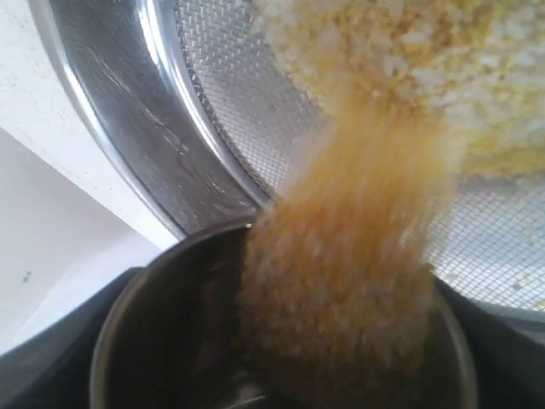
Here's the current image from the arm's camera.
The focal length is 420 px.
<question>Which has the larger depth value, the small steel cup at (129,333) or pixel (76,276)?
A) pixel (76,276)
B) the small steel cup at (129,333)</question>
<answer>A</answer>
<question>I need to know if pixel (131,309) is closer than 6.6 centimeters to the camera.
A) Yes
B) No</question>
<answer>B</answer>
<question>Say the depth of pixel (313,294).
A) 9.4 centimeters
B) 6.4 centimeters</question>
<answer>A</answer>
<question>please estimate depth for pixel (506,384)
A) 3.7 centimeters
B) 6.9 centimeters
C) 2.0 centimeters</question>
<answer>B</answer>
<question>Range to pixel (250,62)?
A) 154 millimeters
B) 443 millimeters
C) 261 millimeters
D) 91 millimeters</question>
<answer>A</answer>
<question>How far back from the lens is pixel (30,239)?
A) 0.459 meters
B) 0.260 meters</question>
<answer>A</answer>
